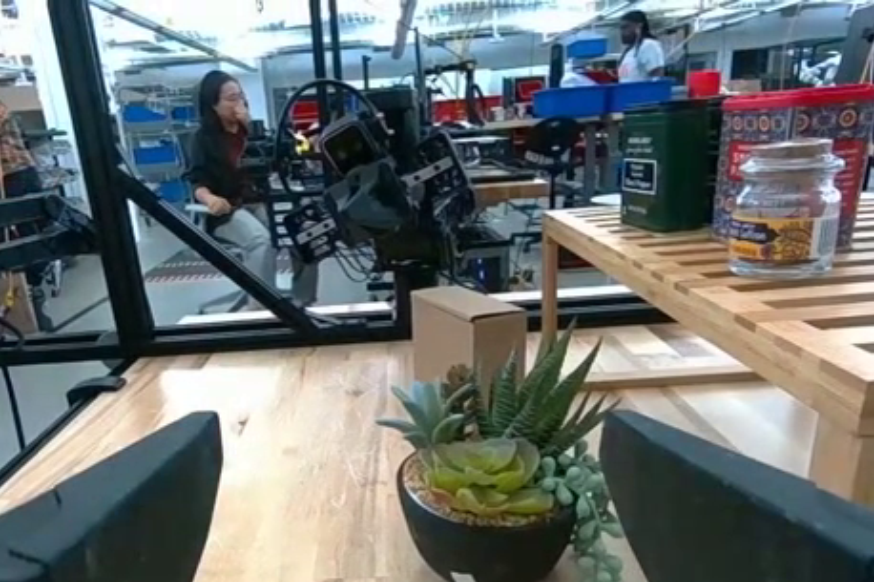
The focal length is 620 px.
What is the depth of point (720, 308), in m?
0.26
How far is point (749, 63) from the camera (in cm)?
362.1
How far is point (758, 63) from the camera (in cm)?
360.4
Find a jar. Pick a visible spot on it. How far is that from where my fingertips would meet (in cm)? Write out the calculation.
Where the fingertips would meet: at (415, 449), depth ~ 10.9 cm
Jar: at (789, 201), depth ~ 27.0 cm
Ahead = object depth - fingertip depth = 27.0 - 10.9 = 16.1 cm
Right of the fingertips ~ 18.1 cm
Down from the fingertips ~ -8.2 cm
Straight-line distance = sqrt(ahead**2 + right**2 + down**2) = sqrt(16.1**2 + 18.1**2 + (-8.2)**2) = 25.6 cm
